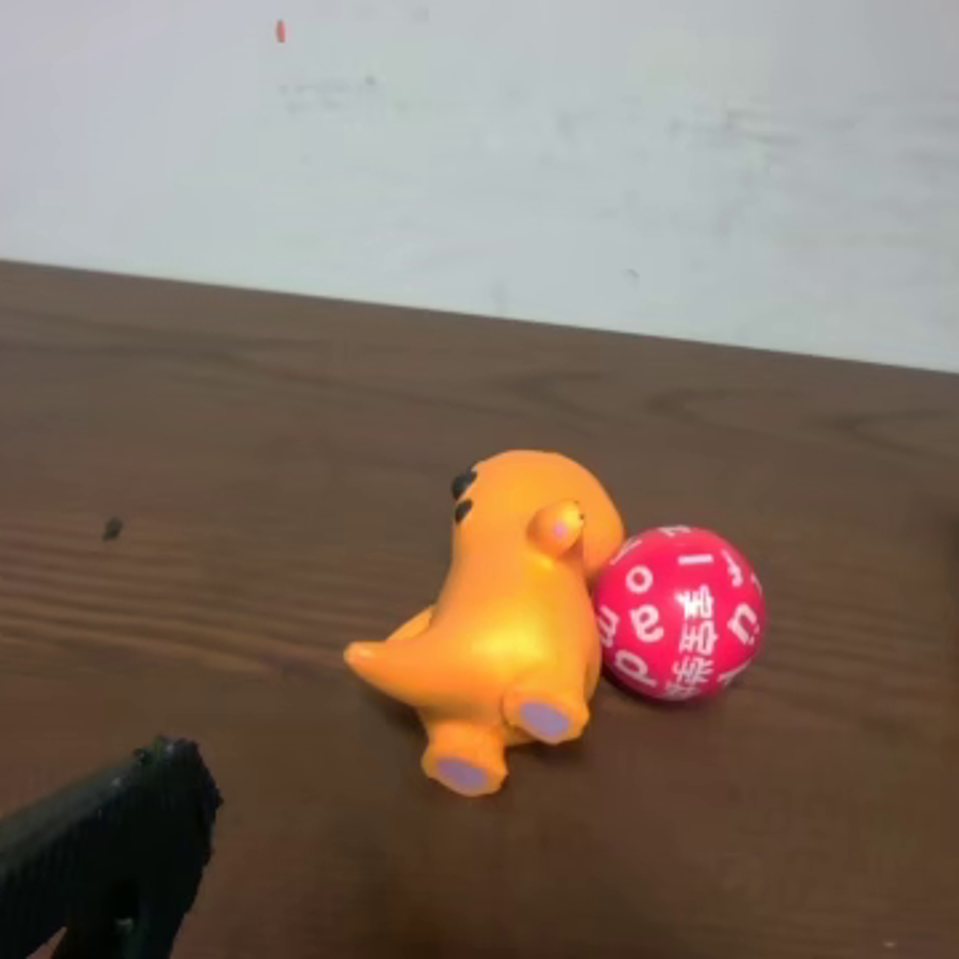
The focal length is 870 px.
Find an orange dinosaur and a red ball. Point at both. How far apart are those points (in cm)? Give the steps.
Orange dinosaur: at (494, 630), depth ≈ 25.8 cm
Red ball: at (675, 608), depth ≈ 29.1 cm
Difference in the image plane ≈ 5.6 cm
Depth difference = 29.1 − 25.8 = 3.3 cm
Straight-line distance = √(difference in the image plane² + depth difference²) = √(5.6² + 3.3²) = 6.5 cm
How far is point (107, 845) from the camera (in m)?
0.079
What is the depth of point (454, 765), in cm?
27.1
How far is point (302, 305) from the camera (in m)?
0.592
